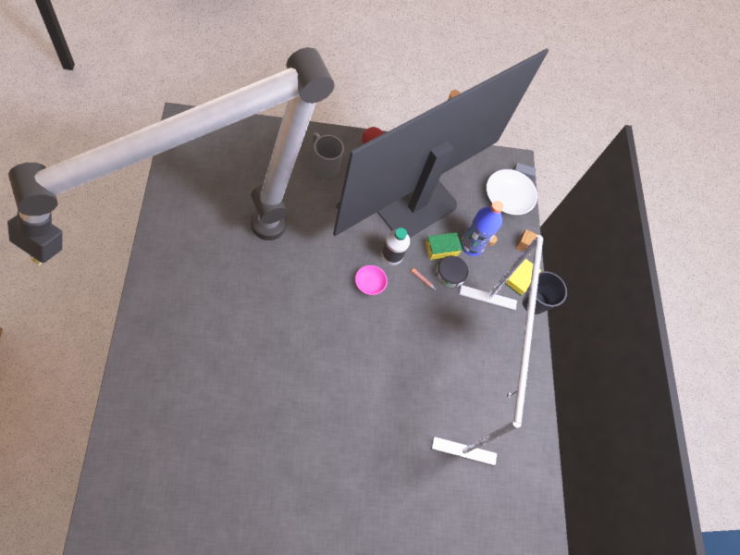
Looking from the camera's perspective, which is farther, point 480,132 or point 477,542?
point 480,132

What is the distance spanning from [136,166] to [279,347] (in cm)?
153.3

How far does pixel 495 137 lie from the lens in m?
1.742

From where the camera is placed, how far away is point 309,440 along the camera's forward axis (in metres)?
1.452

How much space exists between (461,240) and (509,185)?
0.256m

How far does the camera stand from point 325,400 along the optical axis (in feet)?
4.909

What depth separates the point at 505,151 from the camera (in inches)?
74.75

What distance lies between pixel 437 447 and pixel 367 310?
0.386 meters

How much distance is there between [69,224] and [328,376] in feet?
5.161

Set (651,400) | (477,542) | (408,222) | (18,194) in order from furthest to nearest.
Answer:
(408,222) → (651,400) → (477,542) → (18,194)

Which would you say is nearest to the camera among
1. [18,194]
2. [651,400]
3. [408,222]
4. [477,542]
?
[18,194]

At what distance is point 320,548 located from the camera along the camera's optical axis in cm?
136.0

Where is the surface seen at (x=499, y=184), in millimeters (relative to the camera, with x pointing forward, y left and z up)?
(1834, -384, 276)

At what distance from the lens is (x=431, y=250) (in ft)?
5.493

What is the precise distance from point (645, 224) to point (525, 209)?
0.322 meters

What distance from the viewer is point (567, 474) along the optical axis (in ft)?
6.379

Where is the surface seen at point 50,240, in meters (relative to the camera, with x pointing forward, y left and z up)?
(1.262, 0.654, 0.075)

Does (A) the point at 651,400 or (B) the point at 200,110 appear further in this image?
(A) the point at 651,400

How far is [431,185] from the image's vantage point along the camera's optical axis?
164.6cm

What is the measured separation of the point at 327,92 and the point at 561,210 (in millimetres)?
1255

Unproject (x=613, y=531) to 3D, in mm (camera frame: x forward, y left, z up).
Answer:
(1653, -653, -681)

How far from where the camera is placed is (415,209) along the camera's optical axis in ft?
5.679

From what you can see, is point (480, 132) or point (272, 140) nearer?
point (480, 132)
